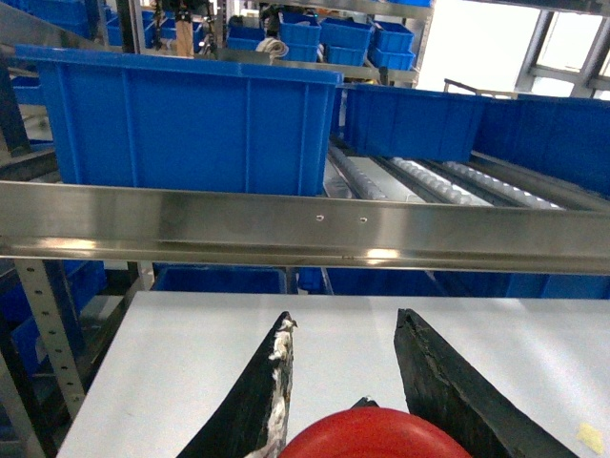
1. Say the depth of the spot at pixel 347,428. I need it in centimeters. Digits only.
6.7
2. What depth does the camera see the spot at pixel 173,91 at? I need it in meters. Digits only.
0.416
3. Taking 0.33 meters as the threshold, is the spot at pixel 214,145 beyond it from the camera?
yes
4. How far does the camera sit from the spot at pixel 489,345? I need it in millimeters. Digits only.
544
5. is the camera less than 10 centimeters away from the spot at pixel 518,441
yes
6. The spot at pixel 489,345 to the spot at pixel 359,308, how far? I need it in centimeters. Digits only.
18.7
